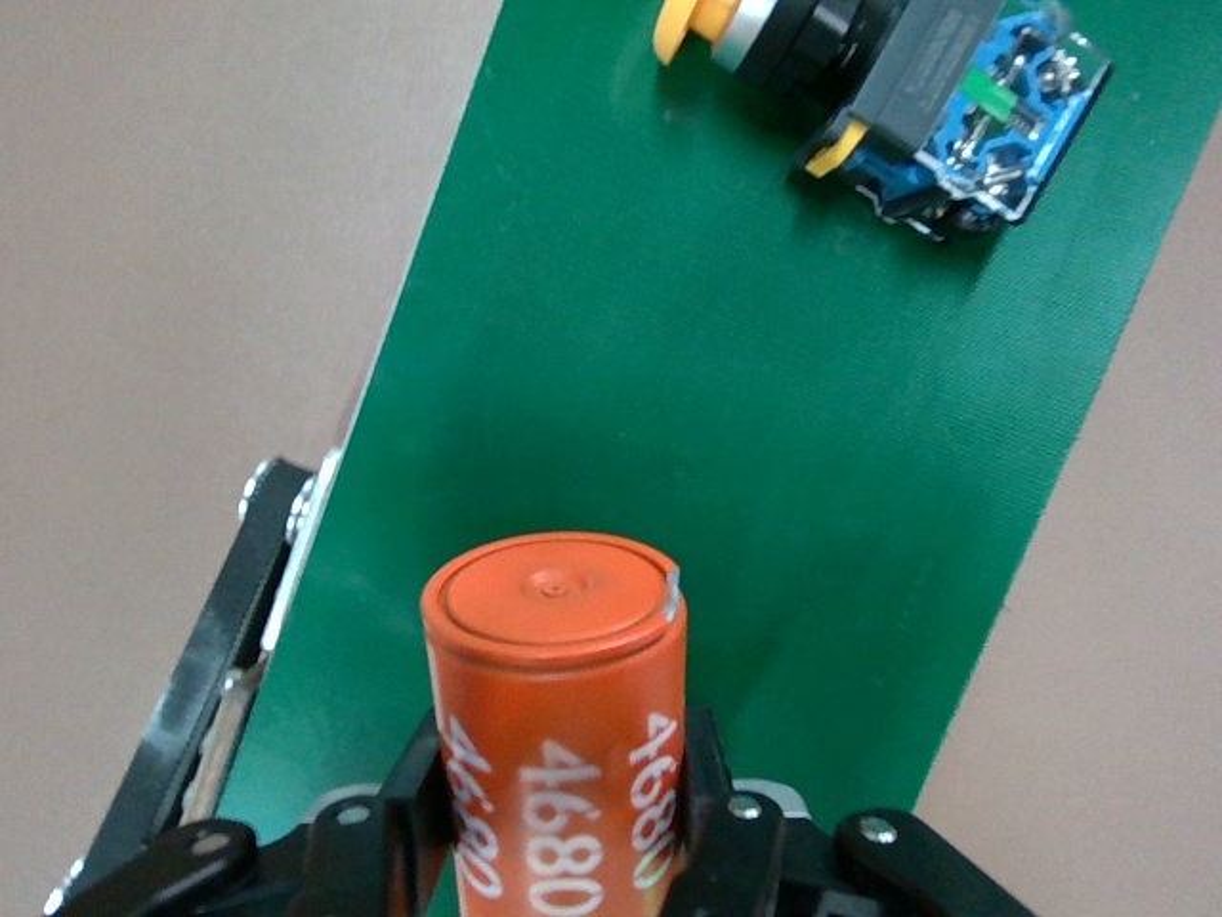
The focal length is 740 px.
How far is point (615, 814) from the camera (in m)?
0.121
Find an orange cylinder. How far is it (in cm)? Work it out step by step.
Pixel: (554, 631)
Endpoints: (438, 725), (682, 725)
Size in the image = 682 - 438 = 244 px
Real size ≈ 4.1 cm
Distance from the camera = focal length × real size / size in the image = 740 × 4.1 / 244 = 12.4 cm
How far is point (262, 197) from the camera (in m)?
0.220
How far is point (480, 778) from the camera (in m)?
0.119
